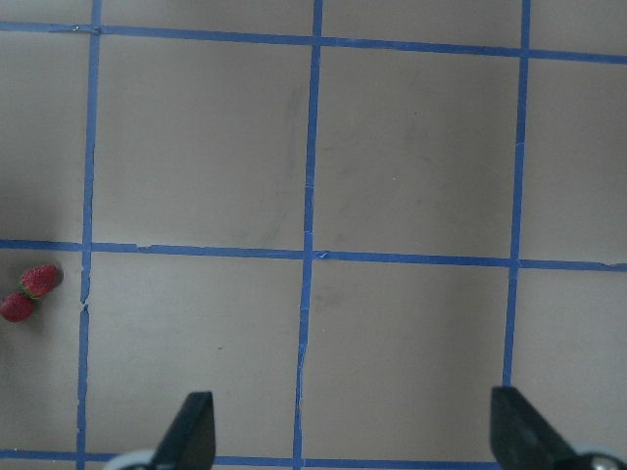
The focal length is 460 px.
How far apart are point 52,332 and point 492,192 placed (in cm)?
51.5

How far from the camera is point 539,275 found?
520 millimetres

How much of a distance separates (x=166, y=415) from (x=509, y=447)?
18.18 inches

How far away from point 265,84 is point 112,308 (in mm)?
301

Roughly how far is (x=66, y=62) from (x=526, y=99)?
51.0 centimetres

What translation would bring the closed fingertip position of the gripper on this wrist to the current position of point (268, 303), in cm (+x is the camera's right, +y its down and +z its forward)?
(-6.4, 1.7, 35.0)

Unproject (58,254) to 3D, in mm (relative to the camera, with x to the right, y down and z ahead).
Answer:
(-282, 20, 499)

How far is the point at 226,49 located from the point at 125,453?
1.524 feet

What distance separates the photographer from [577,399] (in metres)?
0.53

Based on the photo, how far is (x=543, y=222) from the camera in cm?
51.8

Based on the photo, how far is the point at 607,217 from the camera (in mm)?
520

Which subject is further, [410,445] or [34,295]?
[410,445]

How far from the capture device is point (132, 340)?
50.6 cm

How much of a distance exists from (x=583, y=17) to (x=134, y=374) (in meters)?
0.65

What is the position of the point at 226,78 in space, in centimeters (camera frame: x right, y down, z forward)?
(-9.7, -17.3, 49.9)

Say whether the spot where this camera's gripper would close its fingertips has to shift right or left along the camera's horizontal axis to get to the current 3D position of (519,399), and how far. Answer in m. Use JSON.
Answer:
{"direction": "right", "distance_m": 0.048}

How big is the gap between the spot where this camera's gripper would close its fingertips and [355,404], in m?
0.38

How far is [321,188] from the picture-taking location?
50.8cm

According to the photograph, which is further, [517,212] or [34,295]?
[517,212]

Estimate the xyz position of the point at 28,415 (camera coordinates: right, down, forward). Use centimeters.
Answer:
(-31.9, 20.0, 50.4)

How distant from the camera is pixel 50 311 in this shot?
19.73 inches

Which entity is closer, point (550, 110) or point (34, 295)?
point (34, 295)

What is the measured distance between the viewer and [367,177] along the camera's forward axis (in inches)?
20.04

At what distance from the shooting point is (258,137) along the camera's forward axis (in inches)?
19.80

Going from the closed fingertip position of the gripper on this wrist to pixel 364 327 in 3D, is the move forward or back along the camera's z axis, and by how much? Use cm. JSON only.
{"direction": "forward", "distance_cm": 35.4}
